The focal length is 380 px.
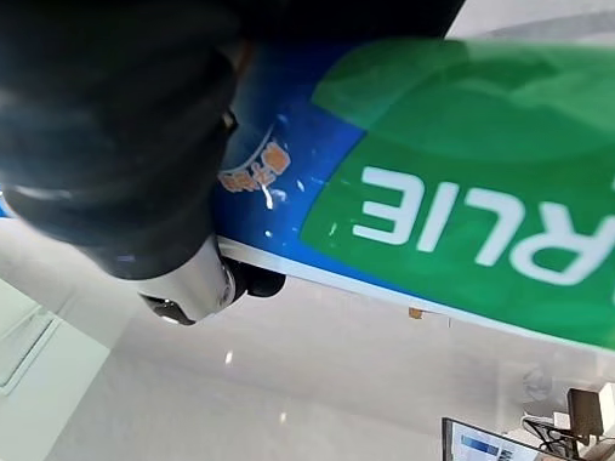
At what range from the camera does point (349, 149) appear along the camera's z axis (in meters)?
0.081

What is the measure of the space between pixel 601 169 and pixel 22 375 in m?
2.562

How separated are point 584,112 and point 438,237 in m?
0.032

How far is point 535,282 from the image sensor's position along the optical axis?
0.259 ft

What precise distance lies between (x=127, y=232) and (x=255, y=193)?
0.099ft

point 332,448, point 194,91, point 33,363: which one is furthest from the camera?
point 33,363

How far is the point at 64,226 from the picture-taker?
64 mm

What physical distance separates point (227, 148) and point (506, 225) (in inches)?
2.39

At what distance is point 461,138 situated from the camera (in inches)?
3.20

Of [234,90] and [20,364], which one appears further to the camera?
[20,364]

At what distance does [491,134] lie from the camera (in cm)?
7.9

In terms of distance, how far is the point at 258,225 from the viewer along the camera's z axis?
90 millimetres

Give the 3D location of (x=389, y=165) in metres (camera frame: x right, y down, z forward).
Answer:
(0.017, -0.013, 0.083)

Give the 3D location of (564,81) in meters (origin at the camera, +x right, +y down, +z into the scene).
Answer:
(0.045, -0.026, 0.074)

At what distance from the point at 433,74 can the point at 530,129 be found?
21 millimetres

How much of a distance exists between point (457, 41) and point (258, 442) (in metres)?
1.692

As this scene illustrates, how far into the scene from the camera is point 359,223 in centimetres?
8.5

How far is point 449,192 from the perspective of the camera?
0.277ft

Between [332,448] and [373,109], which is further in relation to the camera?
[332,448]

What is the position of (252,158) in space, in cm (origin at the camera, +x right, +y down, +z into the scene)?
(-1.2, -1.6, 8.4)

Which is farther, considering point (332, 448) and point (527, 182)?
point (332, 448)

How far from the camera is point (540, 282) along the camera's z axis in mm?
79

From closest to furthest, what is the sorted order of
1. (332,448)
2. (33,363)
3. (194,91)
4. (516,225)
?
1. (194,91)
2. (516,225)
3. (332,448)
4. (33,363)
